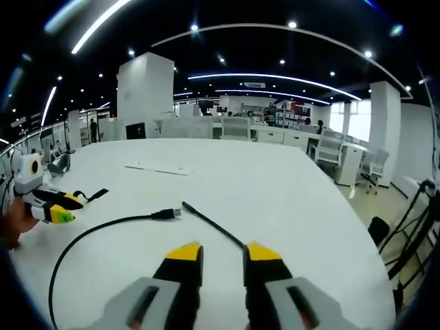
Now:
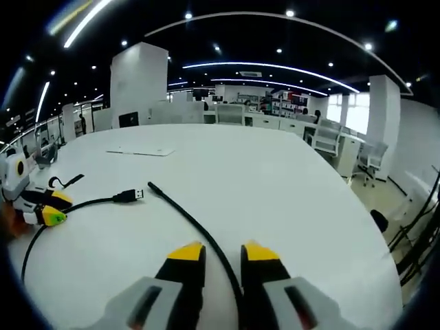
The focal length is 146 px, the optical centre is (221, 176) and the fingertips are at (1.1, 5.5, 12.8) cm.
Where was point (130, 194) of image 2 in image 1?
[170, 212]
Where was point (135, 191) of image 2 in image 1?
[173, 210]
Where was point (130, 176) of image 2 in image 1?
[159, 194]
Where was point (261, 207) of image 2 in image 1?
[274, 221]
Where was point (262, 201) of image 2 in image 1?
[275, 216]
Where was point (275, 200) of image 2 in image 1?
[284, 215]
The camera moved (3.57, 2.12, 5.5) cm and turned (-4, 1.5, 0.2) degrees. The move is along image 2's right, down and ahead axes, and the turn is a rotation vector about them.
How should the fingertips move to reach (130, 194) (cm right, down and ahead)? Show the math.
Match in image 1: (170, 212)
Lens distortion: too large to triangulate
Estimated depth ≈ 17.8 cm
Right of the camera ≈ -12.9 cm
Down from the camera ≈ 2.6 cm
Offset = (right, down, depth) - fingertips = (-12.9, 2.6, 17.8) - (1.1, 5.5, 12.8) = (-14.0, -2.9, 5.0) cm
Would the fingertips close on that exact spot? no
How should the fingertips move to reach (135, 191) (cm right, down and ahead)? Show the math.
Match in image 1: (173, 210)
Lens distortion: too large to triangulate
Estimated depth ≈ 18.1 cm
Right of the camera ≈ -12.3 cm
Down from the camera ≈ 2.2 cm
Offset = (right, down, depth) - fingertips = (-12.3, 2.2, 18.1) - (1.1, 5.5, 12.8) = (-13.4, -3.3, 5.3) cm
Would the fingertips close on that exact spot? no
